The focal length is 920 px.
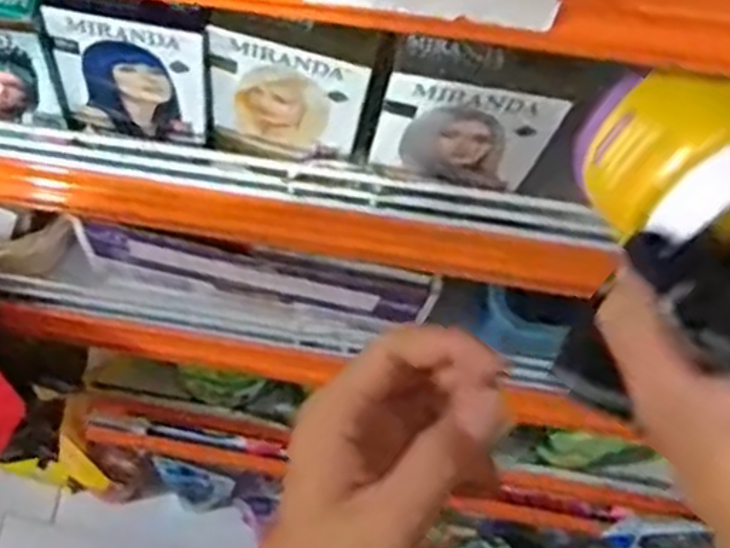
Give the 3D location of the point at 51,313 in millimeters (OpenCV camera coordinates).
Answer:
(-217, 28, 616)

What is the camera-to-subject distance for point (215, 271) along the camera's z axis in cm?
55.7

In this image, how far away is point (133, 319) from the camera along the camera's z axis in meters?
0.629

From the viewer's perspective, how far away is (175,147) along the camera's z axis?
16.64 inches

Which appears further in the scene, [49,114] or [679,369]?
[49,114]

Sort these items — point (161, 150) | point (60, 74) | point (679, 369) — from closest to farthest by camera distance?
point (679, 369), point (60, 74), point (161, 150)

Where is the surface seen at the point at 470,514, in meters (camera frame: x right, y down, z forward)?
(0.138, 0.332, 1.344)

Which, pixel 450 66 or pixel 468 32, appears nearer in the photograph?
pixel 468 32

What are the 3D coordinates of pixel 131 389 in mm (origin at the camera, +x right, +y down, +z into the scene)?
(-239, 119, 923)

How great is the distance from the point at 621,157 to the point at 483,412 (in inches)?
4.09

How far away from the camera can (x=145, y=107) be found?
1.310 feet

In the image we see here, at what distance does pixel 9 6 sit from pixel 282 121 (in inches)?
4.85

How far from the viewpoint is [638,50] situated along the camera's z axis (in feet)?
1.000

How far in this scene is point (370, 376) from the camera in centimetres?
37.5

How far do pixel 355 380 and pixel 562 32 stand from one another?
6.04 inches

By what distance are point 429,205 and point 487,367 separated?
0.290 feet

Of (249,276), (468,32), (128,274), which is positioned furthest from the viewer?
(128,274)

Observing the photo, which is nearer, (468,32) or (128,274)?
(468,32)

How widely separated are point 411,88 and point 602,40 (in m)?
0.079

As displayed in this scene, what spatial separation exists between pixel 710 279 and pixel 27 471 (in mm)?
1285

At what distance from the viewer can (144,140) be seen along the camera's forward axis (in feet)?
1.379

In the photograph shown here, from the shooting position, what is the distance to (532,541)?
52.25 inches

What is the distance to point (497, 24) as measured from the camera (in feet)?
0.982
